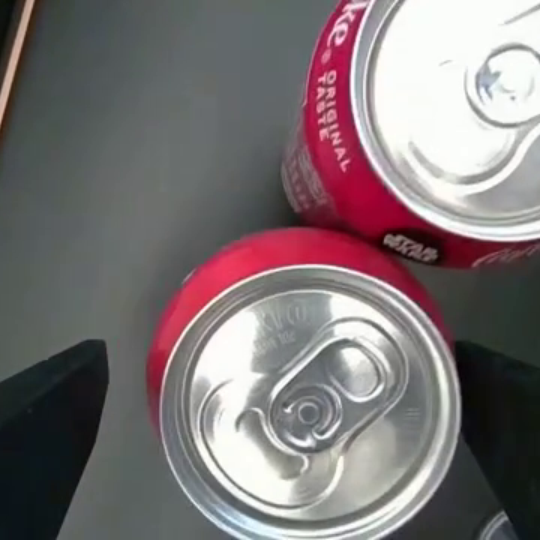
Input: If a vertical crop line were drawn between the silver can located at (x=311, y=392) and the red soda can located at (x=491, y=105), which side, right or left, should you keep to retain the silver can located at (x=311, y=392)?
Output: left
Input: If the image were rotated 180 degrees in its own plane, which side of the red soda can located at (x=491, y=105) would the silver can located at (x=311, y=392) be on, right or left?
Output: right
